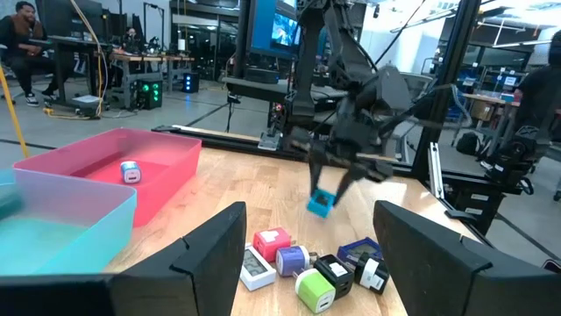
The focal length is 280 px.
Question: distance from camera to point (243, 48) (cm)? Digits only.
Answer: 117.4

Question: In this image, which is closer: point (75, 232) or point (455, 140)?
Answer: point (75, 232)

Question: What's the distance to point (443, 205) from the camera position (cm)? Digits only.
Answer: 61.7

Question: Point (132, 58) is how far from the camera (cm)? Digits only.
Answer: 393.7

